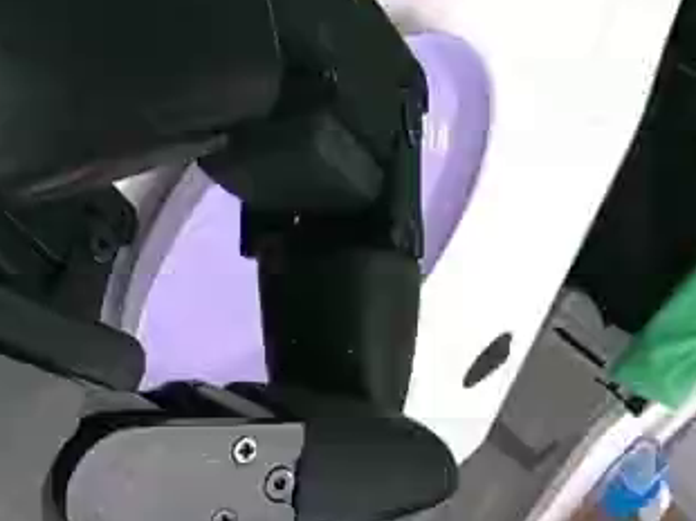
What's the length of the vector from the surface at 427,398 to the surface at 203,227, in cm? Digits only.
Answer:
39
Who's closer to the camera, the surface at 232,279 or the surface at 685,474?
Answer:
surface at 232,279
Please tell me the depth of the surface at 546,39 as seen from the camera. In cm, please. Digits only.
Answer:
45
